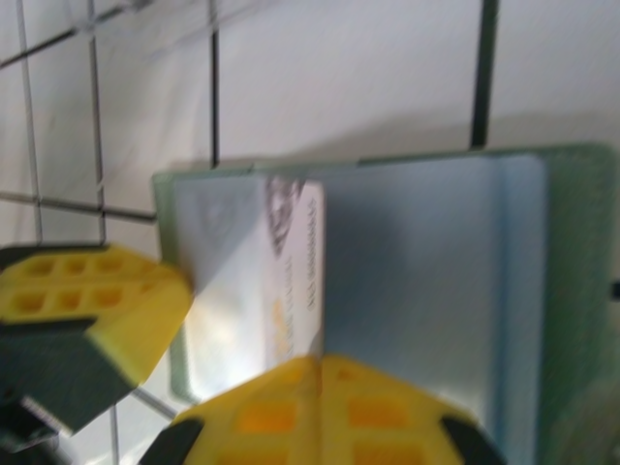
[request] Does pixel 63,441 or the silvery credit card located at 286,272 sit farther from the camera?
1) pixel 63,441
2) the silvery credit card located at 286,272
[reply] 1
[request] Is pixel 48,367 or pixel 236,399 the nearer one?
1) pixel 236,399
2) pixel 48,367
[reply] 1
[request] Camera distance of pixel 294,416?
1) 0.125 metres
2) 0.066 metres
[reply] 2
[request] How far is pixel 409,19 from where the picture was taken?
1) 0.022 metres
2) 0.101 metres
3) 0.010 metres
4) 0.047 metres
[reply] 2
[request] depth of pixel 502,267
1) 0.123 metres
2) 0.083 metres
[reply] 2
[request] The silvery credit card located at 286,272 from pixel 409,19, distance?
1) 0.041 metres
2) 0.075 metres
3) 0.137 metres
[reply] 2
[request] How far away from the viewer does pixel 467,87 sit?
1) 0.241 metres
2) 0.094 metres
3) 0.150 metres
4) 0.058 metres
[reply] 2
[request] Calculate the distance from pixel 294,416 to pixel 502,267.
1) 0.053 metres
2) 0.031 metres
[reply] 1
